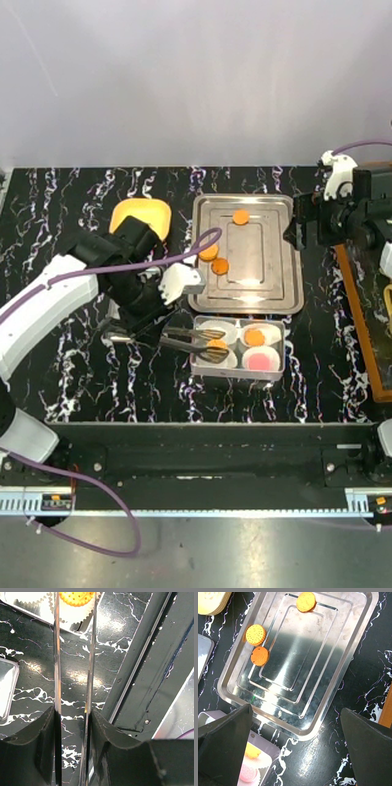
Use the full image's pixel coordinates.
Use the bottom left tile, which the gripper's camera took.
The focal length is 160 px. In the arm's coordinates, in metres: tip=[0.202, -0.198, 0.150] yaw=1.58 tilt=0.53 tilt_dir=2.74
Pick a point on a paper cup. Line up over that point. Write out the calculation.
Paper cup: at (74, 616)
Spot straight below the gripper: (57, 672)
Gap right in the image ~ 0.023 m
Gap up in the image ~ 0.088 m
Image right, in the arm's axes = (cos(yaw), sin(yaw)) = (cos(1.58), sin(1.58)) = (-0.009, 1.000)
Image up, in the arm's axes = (-sin(yaw), cos(yaw)) = (-1.000, -0.009)
Move = gap right * image right + gap up * image up = 0.023 * (-0.009, 1.000) + 0.088 * (-1.000, -0.009) = (-0.088, 0.022) m
Goal = tip + move = (0.202, -0.198) + (-0.088, 0.022) = (0.114, -0.176) m
Length of the move = sqrt((-0.088)**2 + 0.022**2) = 0.091 m
Already lined up (within 0.02 m)? 0.091 >= 0.02, so no
